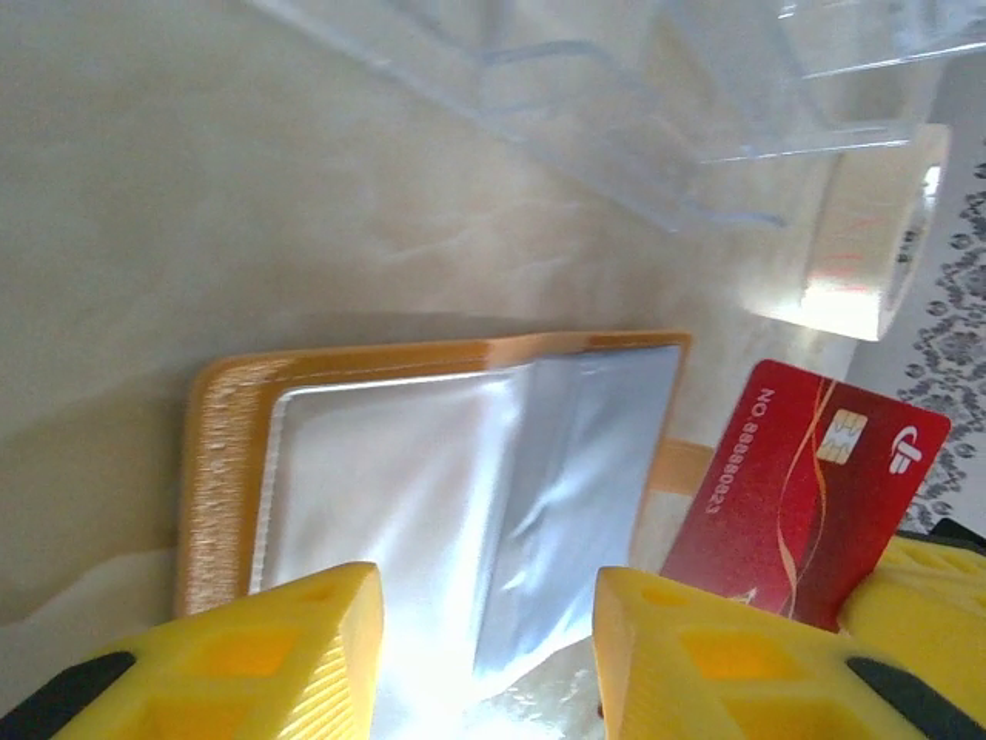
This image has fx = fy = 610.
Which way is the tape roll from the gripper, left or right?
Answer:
Right.
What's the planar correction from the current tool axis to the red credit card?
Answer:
Right 2.7 inches, up 0.0 inches.
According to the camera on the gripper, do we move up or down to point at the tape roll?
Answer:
Up.
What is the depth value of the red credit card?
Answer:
4.8 inches.
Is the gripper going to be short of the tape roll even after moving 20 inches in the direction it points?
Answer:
Nope.
